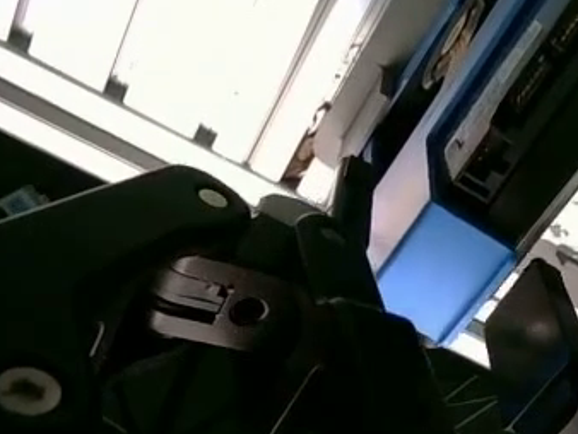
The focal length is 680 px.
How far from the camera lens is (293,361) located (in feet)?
0.34

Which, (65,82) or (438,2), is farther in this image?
(65,82)

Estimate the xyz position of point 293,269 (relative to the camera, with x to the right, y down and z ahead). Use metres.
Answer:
(0.001, 0.009, 0.112)

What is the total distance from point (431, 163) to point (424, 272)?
0.03m

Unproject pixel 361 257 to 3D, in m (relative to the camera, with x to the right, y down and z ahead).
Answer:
(0.013, 0.007, 0.115)

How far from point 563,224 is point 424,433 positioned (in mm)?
220

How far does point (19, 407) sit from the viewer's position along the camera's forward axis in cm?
6.6

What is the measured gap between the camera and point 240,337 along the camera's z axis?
0.10 m

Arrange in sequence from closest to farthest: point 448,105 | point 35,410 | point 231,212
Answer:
1. point 35,410
2. point 231,212
3. point 448,105

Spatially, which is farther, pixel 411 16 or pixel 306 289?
pixel 411 16

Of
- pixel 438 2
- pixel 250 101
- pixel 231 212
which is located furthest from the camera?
pixel 250 101

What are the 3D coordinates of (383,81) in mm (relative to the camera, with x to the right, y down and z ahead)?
(36, -51, 259)

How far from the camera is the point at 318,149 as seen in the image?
289mm

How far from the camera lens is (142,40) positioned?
0.943 feet

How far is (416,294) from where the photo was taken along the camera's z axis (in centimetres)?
13.6

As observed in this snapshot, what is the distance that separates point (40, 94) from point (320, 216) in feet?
0.71

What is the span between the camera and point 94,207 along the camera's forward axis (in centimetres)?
9.8

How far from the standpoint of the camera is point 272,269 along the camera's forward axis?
111mm

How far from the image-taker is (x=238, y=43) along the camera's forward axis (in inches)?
11.11

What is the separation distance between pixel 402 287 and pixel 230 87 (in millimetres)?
175

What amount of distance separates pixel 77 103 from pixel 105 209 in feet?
0.71

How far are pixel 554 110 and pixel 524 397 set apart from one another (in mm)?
55
